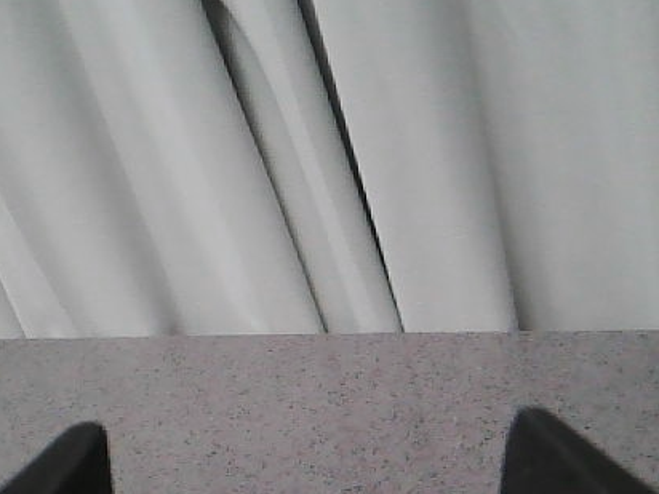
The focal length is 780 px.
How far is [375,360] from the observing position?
633 mm

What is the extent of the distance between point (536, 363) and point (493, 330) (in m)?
0.060

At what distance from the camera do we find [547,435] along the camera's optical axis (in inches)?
4.04

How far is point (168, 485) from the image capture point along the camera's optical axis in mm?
559

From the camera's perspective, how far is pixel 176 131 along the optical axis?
65.5 cm

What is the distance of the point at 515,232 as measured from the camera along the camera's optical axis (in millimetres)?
606

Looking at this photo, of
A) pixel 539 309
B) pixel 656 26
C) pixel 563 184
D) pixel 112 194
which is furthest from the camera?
pixel 112 194

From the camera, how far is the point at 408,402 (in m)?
0.573

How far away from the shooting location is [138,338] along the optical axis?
0.788 m

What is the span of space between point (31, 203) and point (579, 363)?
20.02 inches

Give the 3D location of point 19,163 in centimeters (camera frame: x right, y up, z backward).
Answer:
(-28.5, 7.7, -71.8)

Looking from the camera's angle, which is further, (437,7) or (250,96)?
(250,96)

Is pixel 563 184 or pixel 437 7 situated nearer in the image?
pixel 437 7

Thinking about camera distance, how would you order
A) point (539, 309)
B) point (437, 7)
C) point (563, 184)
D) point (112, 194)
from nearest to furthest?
1. point (437, 7)
2. point (563, 184)
3. point (539, 309)
4. point (112, 194)

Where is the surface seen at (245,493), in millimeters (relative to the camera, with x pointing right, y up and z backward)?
(-57, -167, -528)

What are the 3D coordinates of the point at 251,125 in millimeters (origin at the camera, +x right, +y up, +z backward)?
(-64, 100, -646)

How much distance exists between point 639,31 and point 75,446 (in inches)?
18.65

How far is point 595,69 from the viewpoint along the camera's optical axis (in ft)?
1.704

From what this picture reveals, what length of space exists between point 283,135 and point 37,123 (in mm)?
238

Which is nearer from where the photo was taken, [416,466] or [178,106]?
[416,466]

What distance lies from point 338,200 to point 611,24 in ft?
0.762

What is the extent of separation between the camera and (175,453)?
592 mm

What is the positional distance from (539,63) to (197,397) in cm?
37.5
